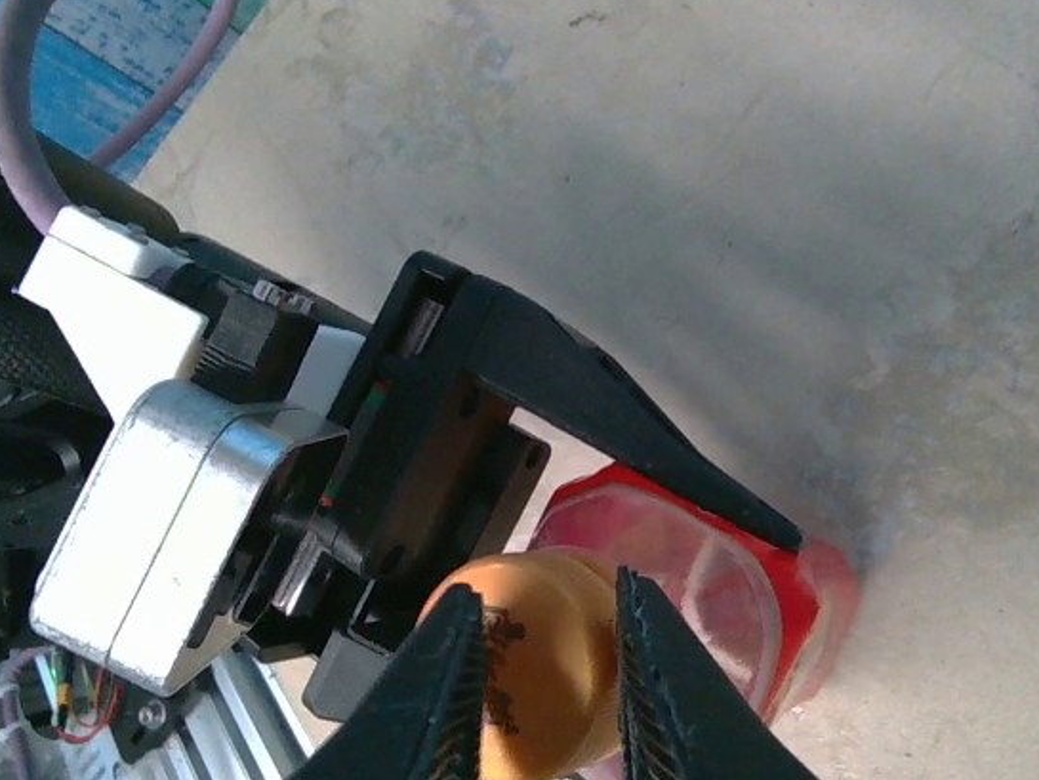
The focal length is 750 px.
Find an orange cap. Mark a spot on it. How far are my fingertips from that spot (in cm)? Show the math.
Where the fingertips would meet: pixel (549, 620), depth ≈ 9.6 cm
Orange cap: pixel (548, 599), depth ≈ 9.1 cm
Ahead = object depth - fingertip depth = 9.1 - 9.6 = -0.5 cm
Right of the fingertips ≈ 0.0 cm
Down from the fingertips ≈ -0.4 cm
Straight-line distance = sqrt(ahead^2 + right^2 + down^2) = sqrt((-0.5)^2 + 0.0^2 + (-0.4)^2) = 0.6 cm
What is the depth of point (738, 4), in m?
0.365
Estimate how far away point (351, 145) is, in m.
0.463
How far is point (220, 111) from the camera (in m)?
0.535
